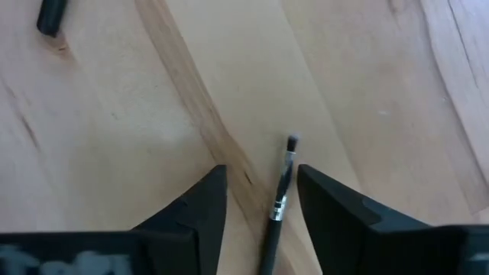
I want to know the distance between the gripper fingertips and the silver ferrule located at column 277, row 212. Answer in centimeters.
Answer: 1.7
